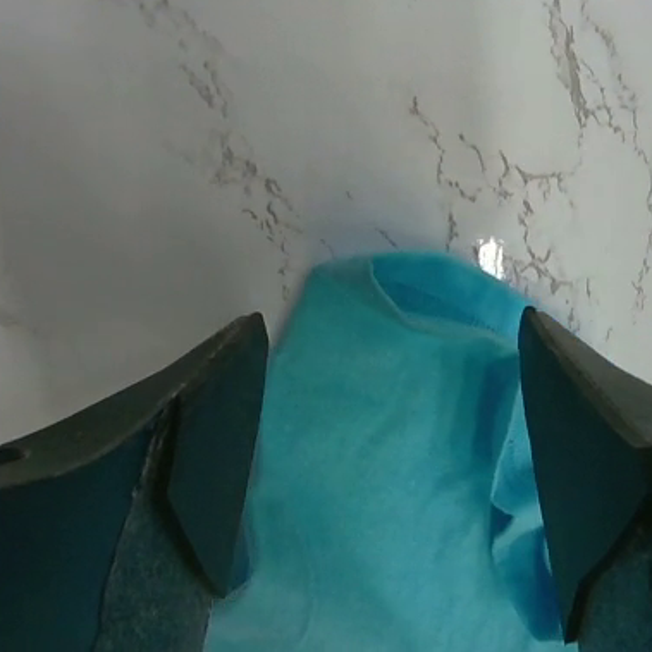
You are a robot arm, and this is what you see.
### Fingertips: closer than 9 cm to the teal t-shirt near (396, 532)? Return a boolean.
true

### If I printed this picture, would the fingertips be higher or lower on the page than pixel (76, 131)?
lower

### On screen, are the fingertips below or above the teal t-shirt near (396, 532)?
above

